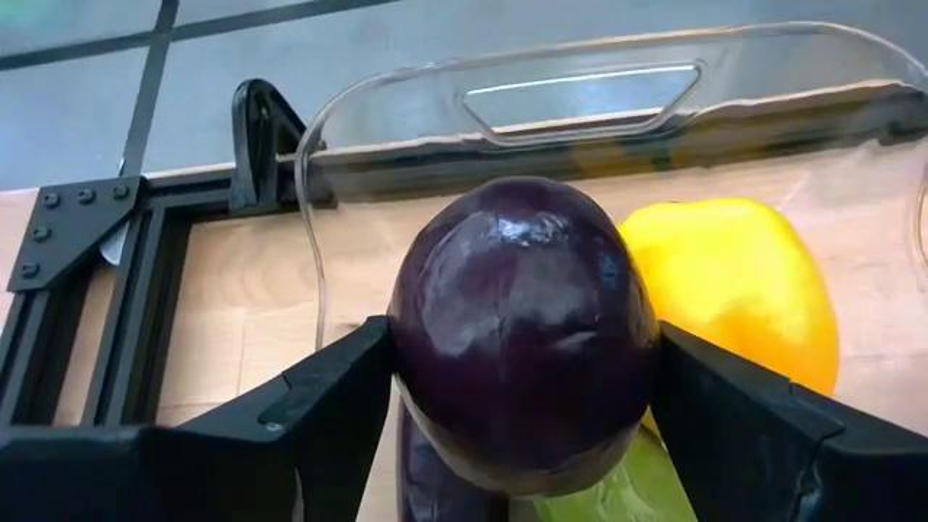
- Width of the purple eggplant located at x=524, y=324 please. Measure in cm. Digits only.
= 5.4
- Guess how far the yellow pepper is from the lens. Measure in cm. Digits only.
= 14.6
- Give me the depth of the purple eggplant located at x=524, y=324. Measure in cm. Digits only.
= 8.4
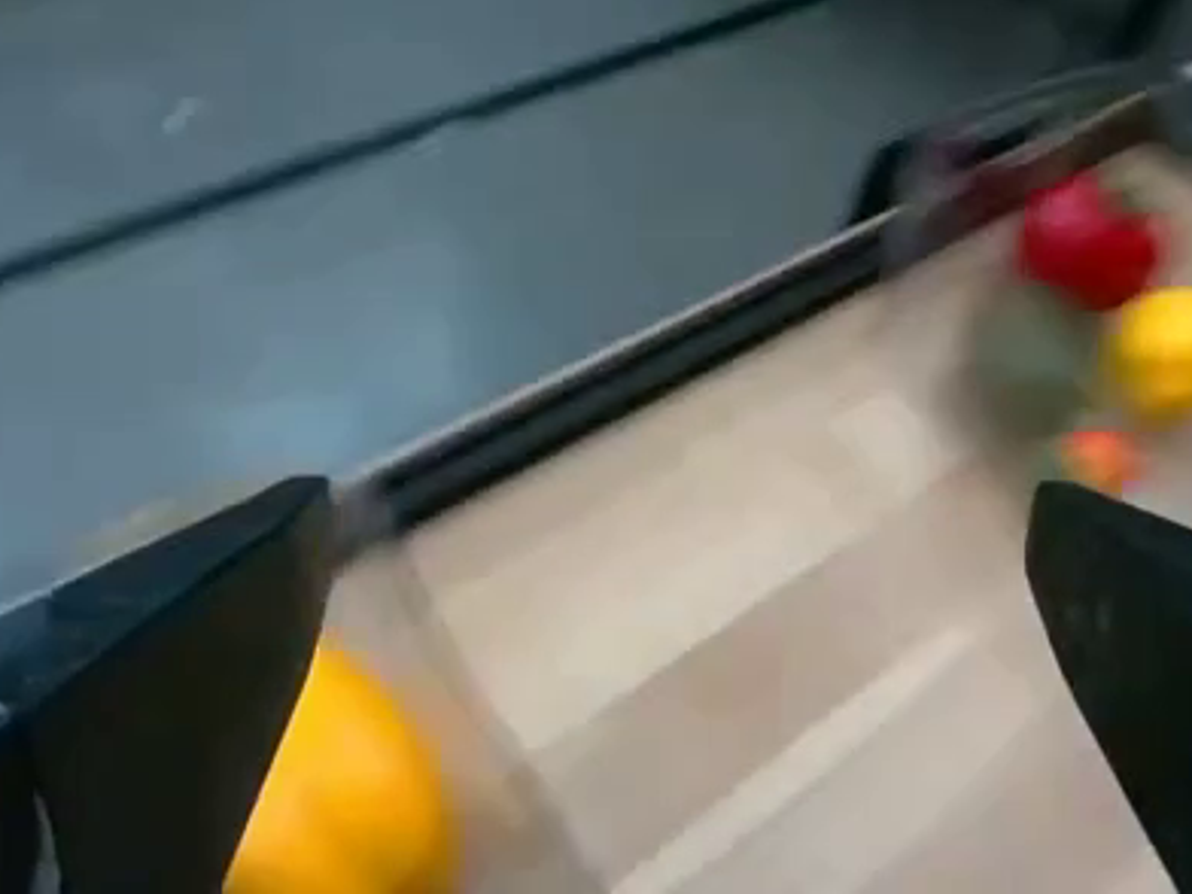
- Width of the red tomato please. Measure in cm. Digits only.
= 6.5
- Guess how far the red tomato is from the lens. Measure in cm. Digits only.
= 45.4
